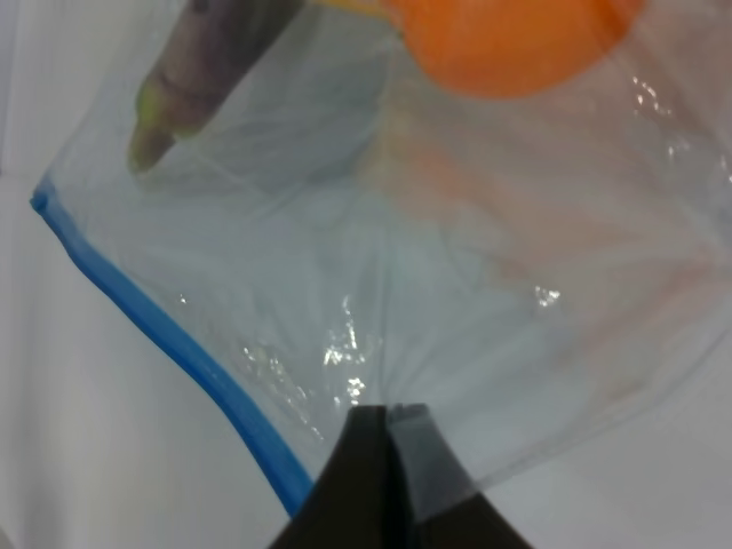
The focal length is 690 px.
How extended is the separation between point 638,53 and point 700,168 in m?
0.036

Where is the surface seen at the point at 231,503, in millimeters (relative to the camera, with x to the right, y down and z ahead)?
(-69, 115, 353)

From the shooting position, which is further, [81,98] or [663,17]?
[81,98]

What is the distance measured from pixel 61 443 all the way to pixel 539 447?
429mm

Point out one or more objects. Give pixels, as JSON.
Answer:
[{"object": "zipper strip", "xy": [173, 332]}]

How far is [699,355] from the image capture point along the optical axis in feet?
0.557

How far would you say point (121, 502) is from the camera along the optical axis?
438mm

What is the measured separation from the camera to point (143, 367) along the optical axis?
41.9cm

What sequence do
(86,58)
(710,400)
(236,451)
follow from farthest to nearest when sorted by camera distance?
(86,58)
(236,451)
(710,400)

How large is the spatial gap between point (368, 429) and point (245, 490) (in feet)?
0.858

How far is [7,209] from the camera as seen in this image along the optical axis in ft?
2.148

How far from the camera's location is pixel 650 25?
18.1 cm

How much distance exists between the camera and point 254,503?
1.116 ft

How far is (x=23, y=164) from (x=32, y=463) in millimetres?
262

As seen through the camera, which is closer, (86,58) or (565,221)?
(565,221)

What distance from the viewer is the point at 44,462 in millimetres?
542

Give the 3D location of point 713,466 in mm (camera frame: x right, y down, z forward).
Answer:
(80, 45, 164)

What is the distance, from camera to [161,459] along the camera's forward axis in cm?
40.2
